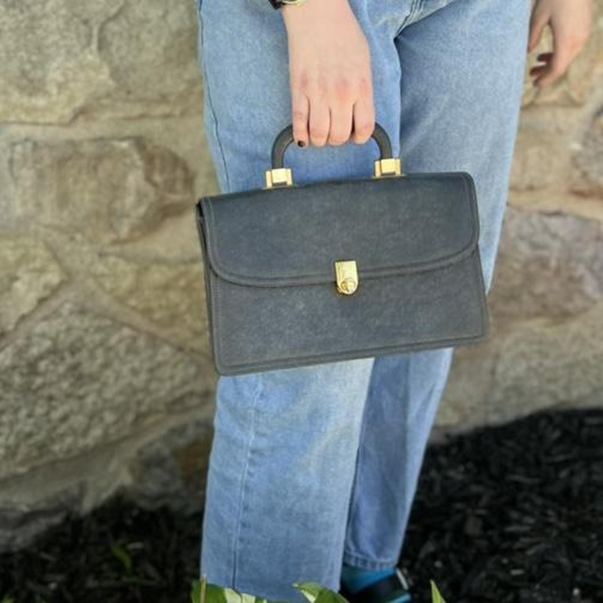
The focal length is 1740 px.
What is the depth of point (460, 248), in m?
1.672
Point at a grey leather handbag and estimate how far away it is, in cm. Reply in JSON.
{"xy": [342, 266], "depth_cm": 162.3}
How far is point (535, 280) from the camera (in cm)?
230.1
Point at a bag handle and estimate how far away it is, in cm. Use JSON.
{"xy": [288, 139], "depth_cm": 160.0}
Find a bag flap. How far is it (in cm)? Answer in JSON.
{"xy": [339, 227], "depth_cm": 162.9}
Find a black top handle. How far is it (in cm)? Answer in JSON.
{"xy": [289, 140], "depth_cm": 160.0}
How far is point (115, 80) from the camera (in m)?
1.955
